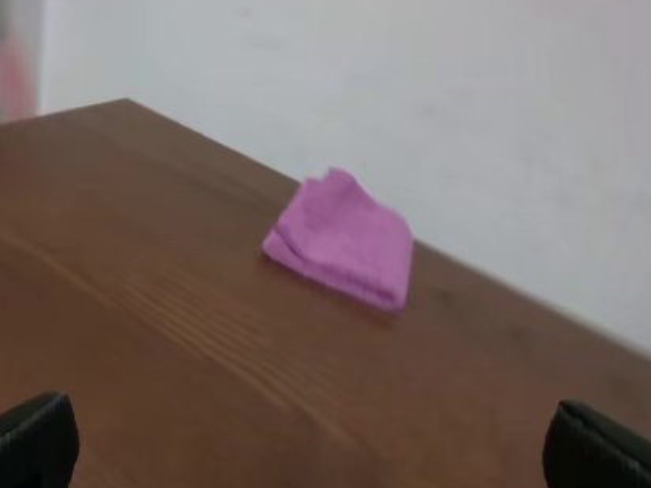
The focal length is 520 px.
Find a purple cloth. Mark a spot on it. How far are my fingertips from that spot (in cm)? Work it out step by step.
Where the fingertips would meet: pixel (302, 422), depth ≈ 9.5 cm
Purple cloth: pixel (340, 239), depth ≈ 54.4 cm
Forward = object depth - fingertip depth = 54.4 - 9.5 = 44.9 cm
Right of the fingertips ≈ 3.6 cm
Down from the fingertips ≈ -3.6 cm
Distance = √(forward² + right² + down²) = √(44.9² + 3.6² + (-3.6)²) = 45.2 cm
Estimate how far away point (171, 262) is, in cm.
47.1
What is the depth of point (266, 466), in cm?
32.7
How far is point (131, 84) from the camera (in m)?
0.800
